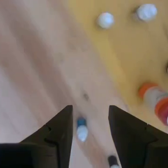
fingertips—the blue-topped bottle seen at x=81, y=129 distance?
Something like 15.3 cm.
